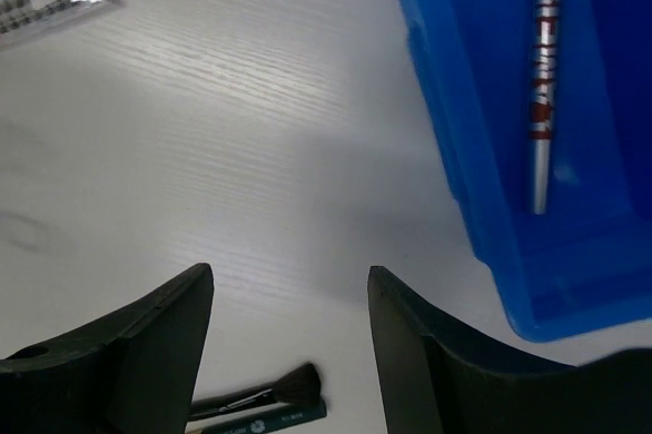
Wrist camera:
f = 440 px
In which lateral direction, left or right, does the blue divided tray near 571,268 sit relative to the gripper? right
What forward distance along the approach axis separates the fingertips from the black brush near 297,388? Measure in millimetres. 17 mm
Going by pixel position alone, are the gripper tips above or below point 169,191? below
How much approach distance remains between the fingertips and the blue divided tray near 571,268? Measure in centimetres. 3.5 cm
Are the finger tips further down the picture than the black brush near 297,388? no
